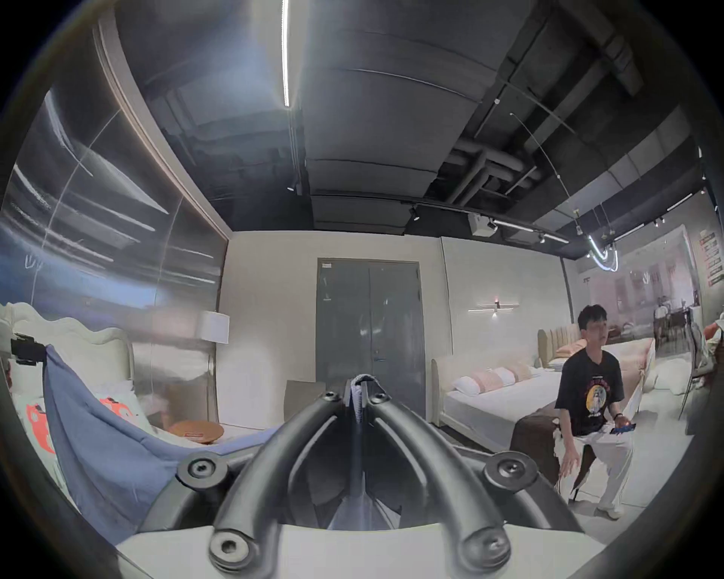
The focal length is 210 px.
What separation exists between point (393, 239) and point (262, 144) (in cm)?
225.0

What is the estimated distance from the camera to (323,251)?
290.0 centimetres

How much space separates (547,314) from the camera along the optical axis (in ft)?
10.53

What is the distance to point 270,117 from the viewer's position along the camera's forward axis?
1.74 meters

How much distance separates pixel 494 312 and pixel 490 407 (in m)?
1.88

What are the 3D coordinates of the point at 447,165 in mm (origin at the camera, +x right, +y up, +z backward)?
(1324, 1957, -2813)

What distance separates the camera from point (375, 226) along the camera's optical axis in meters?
2.96

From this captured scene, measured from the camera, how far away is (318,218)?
9.001 ft

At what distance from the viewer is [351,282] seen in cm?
285.2

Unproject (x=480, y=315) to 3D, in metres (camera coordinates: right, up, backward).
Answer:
(1.830, -0.386, -2.982)

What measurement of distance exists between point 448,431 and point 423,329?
1416 millimetres

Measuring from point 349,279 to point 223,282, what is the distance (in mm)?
1793

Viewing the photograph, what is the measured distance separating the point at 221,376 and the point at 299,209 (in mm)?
2632

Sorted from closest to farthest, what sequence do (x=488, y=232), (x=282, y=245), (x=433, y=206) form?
(x=433, y=206) < (x=282, y=245) < (x=488, y=232)

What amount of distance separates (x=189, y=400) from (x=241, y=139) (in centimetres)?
306.4

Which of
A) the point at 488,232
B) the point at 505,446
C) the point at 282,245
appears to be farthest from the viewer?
the point at 488,232

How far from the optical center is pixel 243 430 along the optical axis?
2.02m

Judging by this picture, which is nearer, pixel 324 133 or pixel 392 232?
pixel 324 133

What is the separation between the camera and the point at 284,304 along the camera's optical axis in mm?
2651

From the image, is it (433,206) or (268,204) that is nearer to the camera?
(433,206)

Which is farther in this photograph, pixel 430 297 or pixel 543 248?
pixel 543 248

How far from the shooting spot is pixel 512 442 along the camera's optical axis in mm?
1099

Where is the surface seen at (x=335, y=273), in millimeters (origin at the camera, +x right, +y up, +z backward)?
(-358, 236, -2854)
